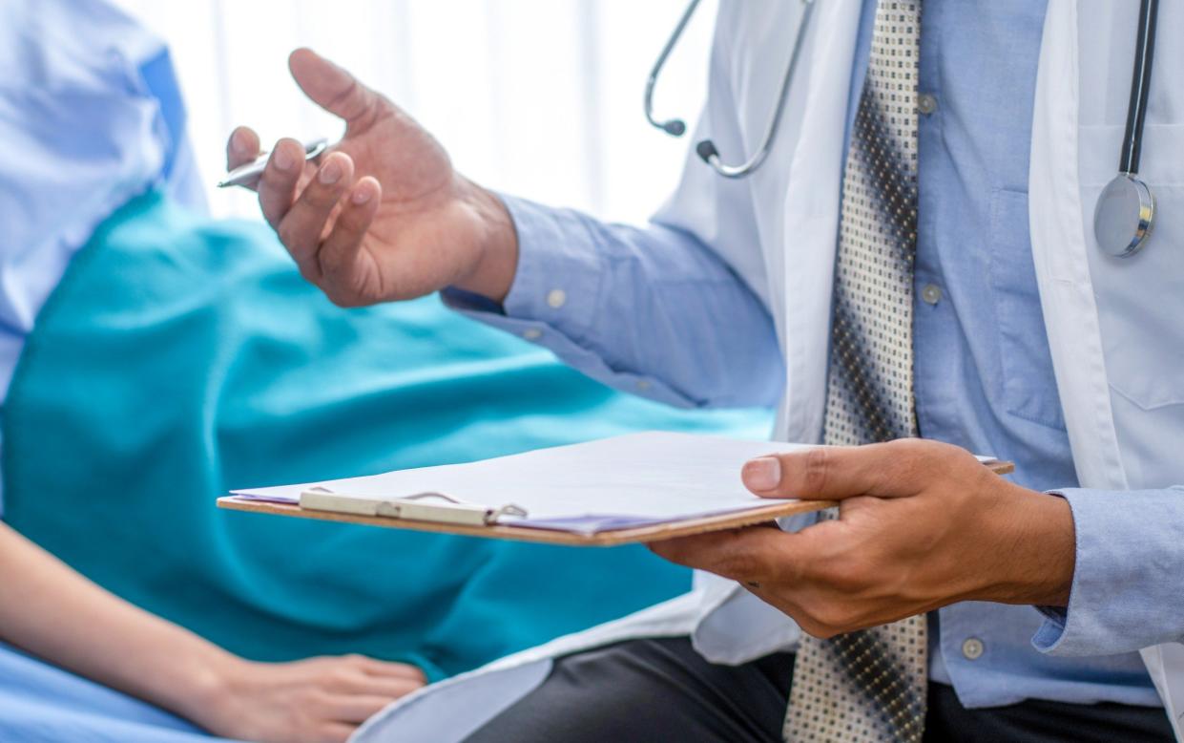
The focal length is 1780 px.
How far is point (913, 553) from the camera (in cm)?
76.5
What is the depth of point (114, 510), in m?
1.163
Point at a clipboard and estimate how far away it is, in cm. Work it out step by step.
Pixel: (490, 525)
Opposite edges: (218, 501), (1006, 472)
Size in pixels = sqrt((1006 - 218)**2 + (501 - 472)**2) = 789 px
Actual size ~ 30.3 cm
Depth = focal length * actual size / size in pixels = 1780 * 30.3 / 789 = 68.4 cm
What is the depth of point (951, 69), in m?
0.942
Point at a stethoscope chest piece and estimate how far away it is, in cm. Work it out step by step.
Pixel: (1124, 216)
Opposite edges: (1115, 257), (1131, 175)
Size in pixels = sqrt((1131 - 1115)**2 + (257 - 175)**2) = 84 px
Actual size ~ 4.1 cm
Depth = focal length * actual size / size in pixels = 1780 * 4.1 / 84 = 86.9 cm
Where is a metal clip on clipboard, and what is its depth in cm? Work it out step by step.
Pixel: (408, 508)
Opposite edges: (300, 499), (522, 516)
Size in pixels = sqrt((522 - 300)**2 + (516 - 499)**2) = 223 px
Actual size ~ 8.6 cm
Depth = focal length * actual size / size in pixels = 1780 * 8.6 / 223 = 68.6 cm
